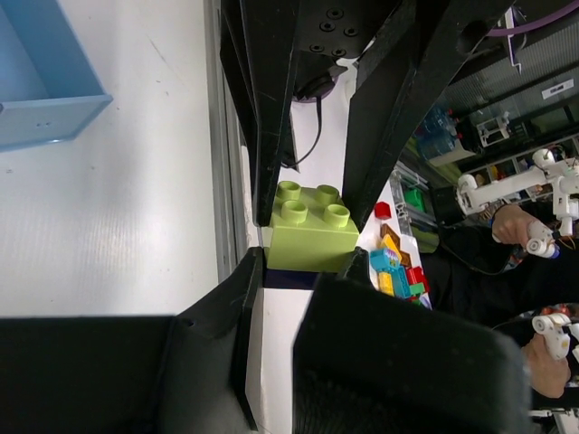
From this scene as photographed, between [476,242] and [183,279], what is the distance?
962 millimetres

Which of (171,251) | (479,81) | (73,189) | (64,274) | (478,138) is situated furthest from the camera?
(478,138)

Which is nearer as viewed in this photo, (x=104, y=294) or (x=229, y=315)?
(x=229, y=315)

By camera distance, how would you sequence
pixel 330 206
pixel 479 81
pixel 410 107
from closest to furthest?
pixel 410 107 < pixel 330 206 < pixel 479 81

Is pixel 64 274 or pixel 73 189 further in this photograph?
pixel 73 189

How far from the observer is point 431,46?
0.100m

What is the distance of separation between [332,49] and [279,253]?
0.091m

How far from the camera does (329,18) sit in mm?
132

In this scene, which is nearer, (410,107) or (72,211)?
(410,107)

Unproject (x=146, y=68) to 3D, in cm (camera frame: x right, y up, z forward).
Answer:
(-16.2, 17.2, 39.8)

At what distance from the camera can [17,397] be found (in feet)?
0.119

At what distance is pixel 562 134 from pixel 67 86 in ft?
17.151

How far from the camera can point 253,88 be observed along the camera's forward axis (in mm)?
104

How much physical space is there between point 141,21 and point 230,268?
0.308m

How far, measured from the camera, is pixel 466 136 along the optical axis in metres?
4.288

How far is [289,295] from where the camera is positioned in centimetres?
46.6

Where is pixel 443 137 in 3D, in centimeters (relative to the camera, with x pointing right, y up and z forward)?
(174.6, 93.3, 400.5)

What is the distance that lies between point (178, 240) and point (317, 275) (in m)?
0.260

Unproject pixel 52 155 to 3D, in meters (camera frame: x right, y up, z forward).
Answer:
(-0.198, 0.054, 0.293)

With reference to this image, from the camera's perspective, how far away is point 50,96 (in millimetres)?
302

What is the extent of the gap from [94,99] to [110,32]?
17.2 cm

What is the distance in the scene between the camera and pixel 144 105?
0.381 m

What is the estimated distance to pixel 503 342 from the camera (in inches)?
1.51
